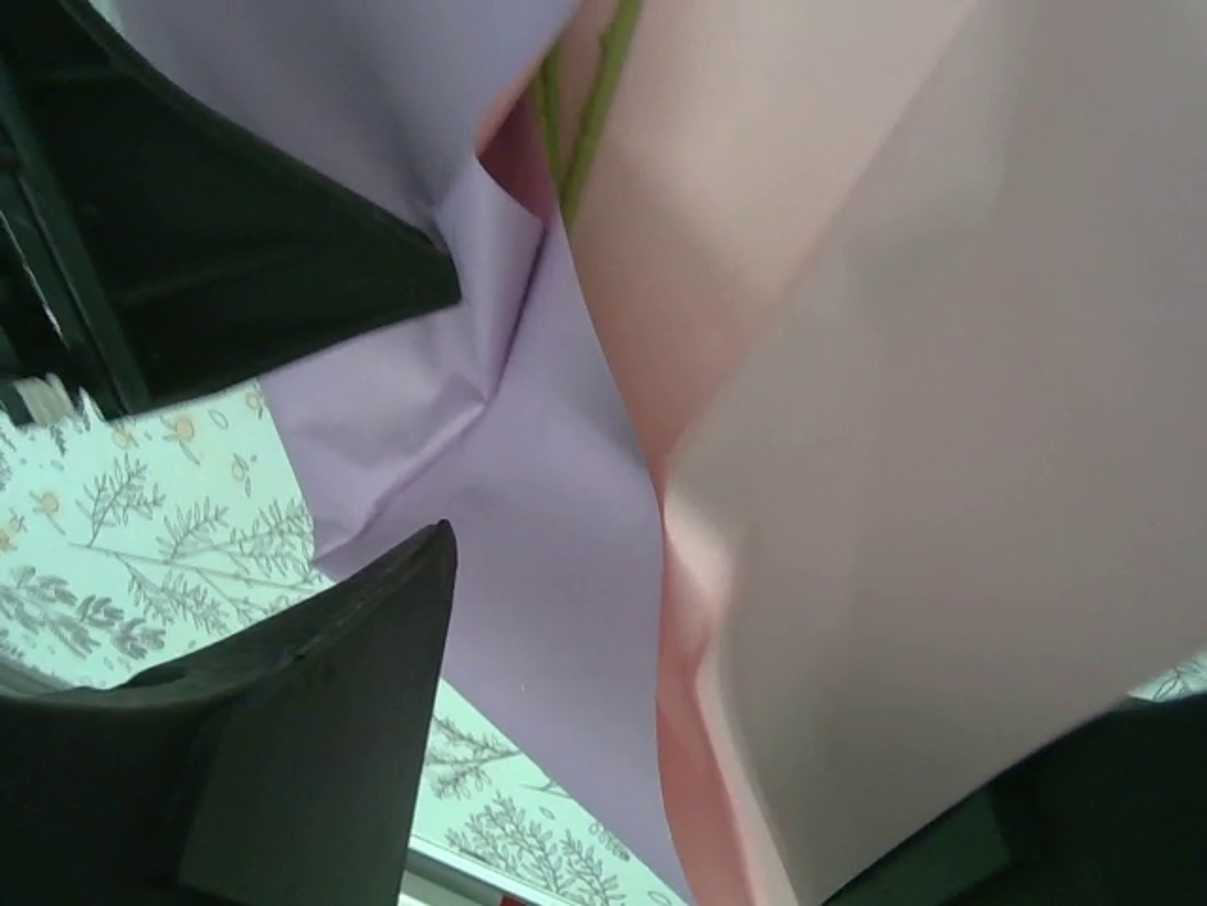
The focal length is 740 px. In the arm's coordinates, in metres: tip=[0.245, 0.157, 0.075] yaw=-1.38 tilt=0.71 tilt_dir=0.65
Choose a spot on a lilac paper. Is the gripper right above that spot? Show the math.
Lilac paper: pixel (476, 414)
Where the gripper would land: (683, 465)
Offset right in the image: about -0.064 m
Offset up in the image: about 0.010 m
Image right, in the arm's axes = (cos(yaw), sin(yaw)) = (cos(-1.38), sin(-1.38)) = (0.190, -0.982)
Image up, in the arm's axes = (-sin(yaw), cos(yaw)) = (0.982, 0.190)
Move = offset right * image right + offset up * image up = -0.064 * (0.190, -0.982) + 0.010 * (0.982, 0.190) = (-0.002, 0.065) m
New position = tip + move = (0.245, 0.157) + (-0.002, 0.065) = (0.243, 0.222) m
Distance to move = sqrt((-0.002)^2 + 0.065^2) = 0.065 m
Lined up (within 0.02 m)? 0.065 >= 0.02, so no
